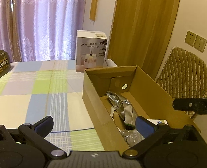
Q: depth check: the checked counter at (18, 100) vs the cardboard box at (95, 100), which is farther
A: The checked counter
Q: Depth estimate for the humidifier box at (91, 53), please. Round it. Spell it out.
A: Fifty-six centimetres
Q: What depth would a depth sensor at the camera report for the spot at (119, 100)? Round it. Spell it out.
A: Forty-two centimetres
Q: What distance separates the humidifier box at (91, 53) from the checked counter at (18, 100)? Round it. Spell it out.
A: Thirty-seven centimetres
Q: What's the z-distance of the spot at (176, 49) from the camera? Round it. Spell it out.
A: Seventy-five centimetres
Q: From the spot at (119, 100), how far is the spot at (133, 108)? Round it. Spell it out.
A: Six centimetres
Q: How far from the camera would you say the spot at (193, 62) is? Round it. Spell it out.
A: Sixty-three centimetres
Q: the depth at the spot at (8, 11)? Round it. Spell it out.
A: Eighty-nine centimetres
